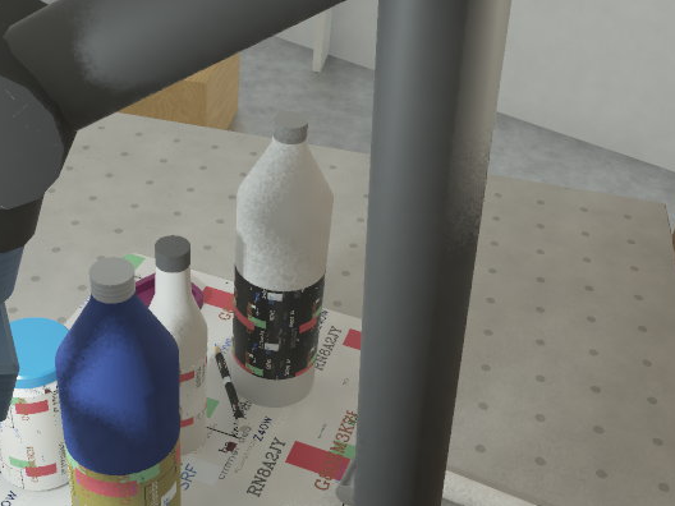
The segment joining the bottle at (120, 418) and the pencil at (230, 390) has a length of 31.7cm.
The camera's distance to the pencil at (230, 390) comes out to 94.6cm.
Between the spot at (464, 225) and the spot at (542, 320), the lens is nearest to the spot at (464, 225).
